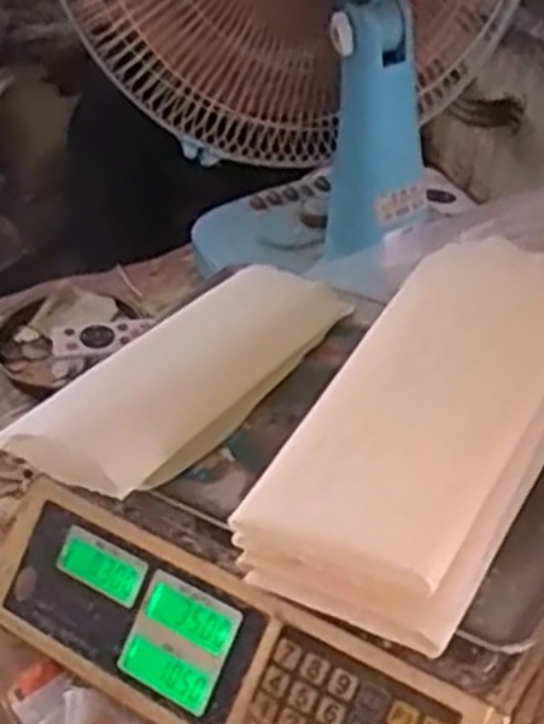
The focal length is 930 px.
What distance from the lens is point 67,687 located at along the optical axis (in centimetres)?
54.8

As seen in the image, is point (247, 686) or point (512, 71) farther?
point (512, 71)

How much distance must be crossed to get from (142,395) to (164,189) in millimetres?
1152

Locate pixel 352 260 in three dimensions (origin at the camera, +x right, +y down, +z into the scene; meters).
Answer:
(0.068, -0.084, 0.796)

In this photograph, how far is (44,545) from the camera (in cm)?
58.1

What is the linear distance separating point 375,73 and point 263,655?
0.45 meters

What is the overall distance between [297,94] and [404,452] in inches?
17.67

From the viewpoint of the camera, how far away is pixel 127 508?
1.847 ft

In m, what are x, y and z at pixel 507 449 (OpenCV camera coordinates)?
(0.116, 0.043, 0.459)

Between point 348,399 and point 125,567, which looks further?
point 125,567

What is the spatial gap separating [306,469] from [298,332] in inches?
7.61

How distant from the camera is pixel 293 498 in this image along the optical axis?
0.44m

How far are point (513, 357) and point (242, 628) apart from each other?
206 millimetres

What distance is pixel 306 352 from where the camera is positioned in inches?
24.92

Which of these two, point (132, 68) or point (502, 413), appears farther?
point (132, 68)

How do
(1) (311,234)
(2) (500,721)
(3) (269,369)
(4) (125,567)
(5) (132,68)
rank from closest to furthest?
(2) (500,721) < (4) (125,567) < (3) (269,369) < (5) (132,68) < (1) (311,234)

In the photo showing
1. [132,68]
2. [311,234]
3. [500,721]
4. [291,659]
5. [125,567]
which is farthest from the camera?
[311,234]

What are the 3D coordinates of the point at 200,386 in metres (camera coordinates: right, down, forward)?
(-0.043, 0.016, 0.568)

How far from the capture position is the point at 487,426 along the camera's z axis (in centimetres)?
46.6

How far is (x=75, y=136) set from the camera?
162.5 centimetres

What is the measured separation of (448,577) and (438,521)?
0.087ft

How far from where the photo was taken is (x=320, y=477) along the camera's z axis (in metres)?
0.44

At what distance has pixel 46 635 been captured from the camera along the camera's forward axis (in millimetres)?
560
